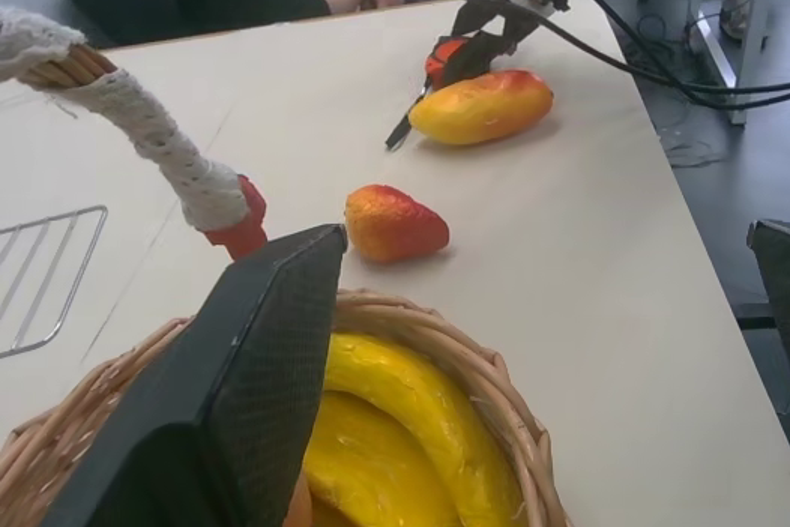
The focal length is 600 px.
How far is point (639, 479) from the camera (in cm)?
29.0
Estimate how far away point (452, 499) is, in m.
0.22
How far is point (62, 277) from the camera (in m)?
0.47
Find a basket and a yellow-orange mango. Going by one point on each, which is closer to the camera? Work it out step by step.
Basket: at (41, 452), depth ≈ 21.5 cm
Yellow-orange mango: at (496, 105), depth ≈ 47.7 cm
Comparison: 21.5 < 47.7
Answer: basket
